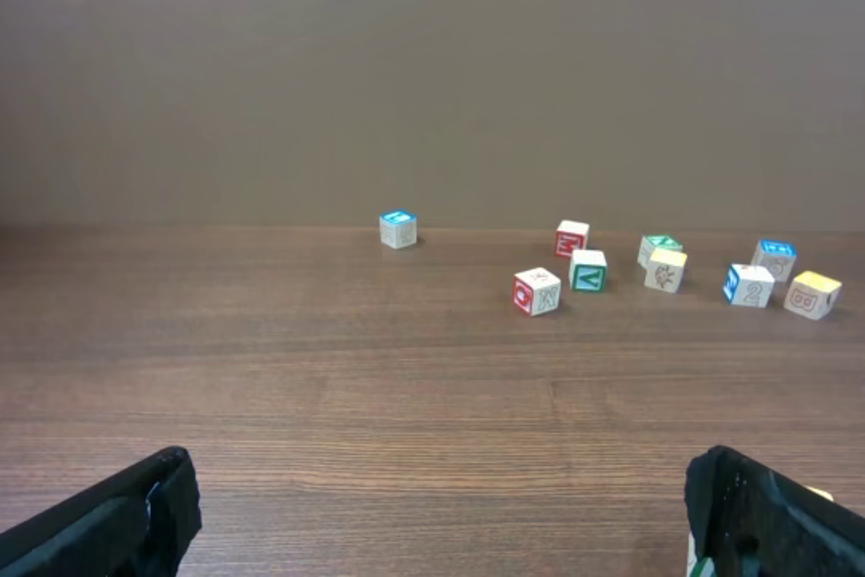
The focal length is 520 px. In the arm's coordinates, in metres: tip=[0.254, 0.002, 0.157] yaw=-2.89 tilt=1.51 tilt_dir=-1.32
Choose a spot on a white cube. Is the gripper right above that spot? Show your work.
White cube: pixel (539, 286)
Spot straight below the gripper: below the image
Error right in the image ≈ 0.077 m
Error up in the image ≈ 0.325 m
Image right, in the arm's axes = (cos(yaw), sin(yaw)) = (cos(-2.89), sin(-2.89)) = (-0.969, -0.249)
Image up, in the arm's axes = (-sin(yaw), cos(yaw)) = (0.249, -0.969)
Move = error right × image right + error up × image up = 0.077 × (-0.969, -0.249) + 0.325 × (0.249, -0.969) = (0.006, -0.334) m
New position = tip + move = (0.254, 0.002) + (0.006, -0.334) = (0.260, -0.332) m
Length of the move = √(0.006² + (-0.334)²) = 0.334 m
Lined up (within 0.02 m)? 0.334 ≥ 0.02, so no
